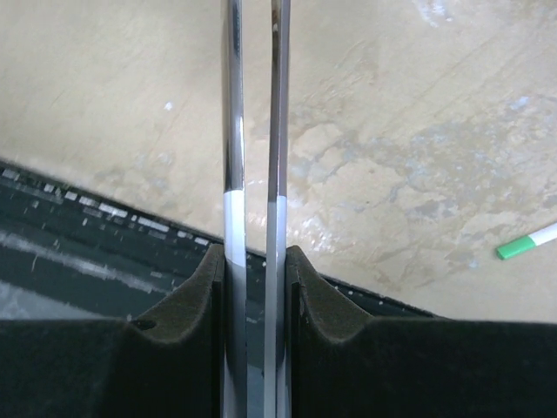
Input: distance camera the surface at <100, 147>
Measure in mm. A rough figure will do. Don't use digits.
Output: Three hundred twenty-four millimetres.
Input: camera to the surface at <50, 119> distance pls
Measure in mm. A rough figure will do. Don't use digits.
Output: Three hundred fifteen millimetres.
Input: Let me know the depth of the surface at <519, 123>. Measure in mm. A rough figure will do. Don't use digits.
Output: Three hundred thirty millimetres.
Input: Work out how far the surface at <372, 106> is from the camera's viewpoint. Measure in mm. A rough figure will do. Don't use digits.
Output: Three hundred twenty-two millimetres.
Input: How far are the surface at <374, 178> and the surface at <50, 119> from each other in mm? A rough figure will do. Don't use digits.
Output: Two hundred eighty-nine millimetres.
